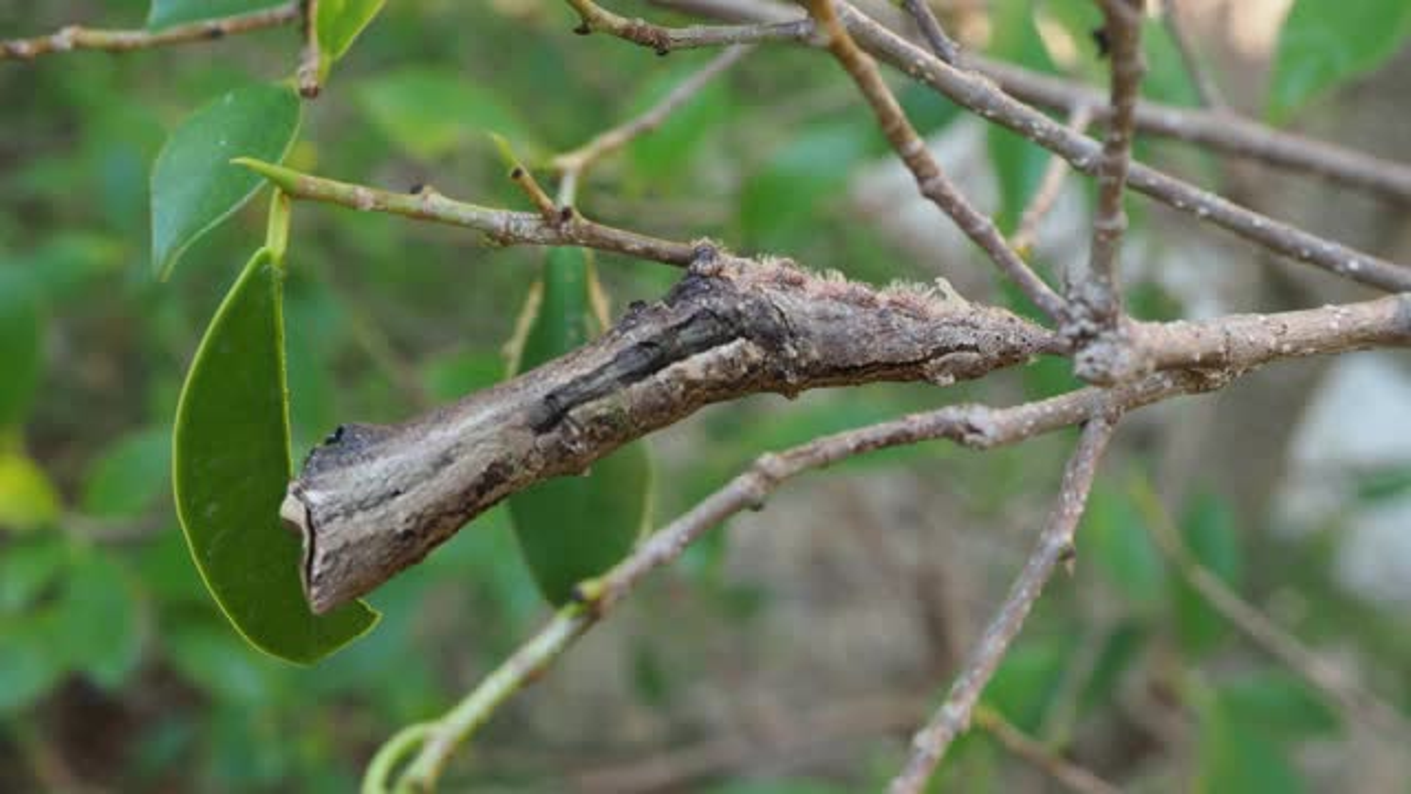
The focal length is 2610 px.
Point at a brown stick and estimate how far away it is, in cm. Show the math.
Pixel: (627, 402)
Edge pixels: (289, 521), (997, 309)
Span in the image = √((997 - 289)² + (521 - 309)²) = 739 px
Real span ≈ 7.9 cm
Depth = focal length · real span / span in the image = 2610 · 7.9 / 739 = 27.9 cm
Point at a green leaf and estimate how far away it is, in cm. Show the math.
Pixel: (248, 475)
Edge pixels: (252, 259), (278, 656)
Span in the image = √((278 - 252)² + (656 - 259)²) = 398 px
Real span ≈ 4.5 cm
Depth = focal length · real span / span in the image = 2610 · 4.5 / 398 = 29.5 cm
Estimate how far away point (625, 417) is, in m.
0.28
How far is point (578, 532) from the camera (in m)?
0.35
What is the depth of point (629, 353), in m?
0.28
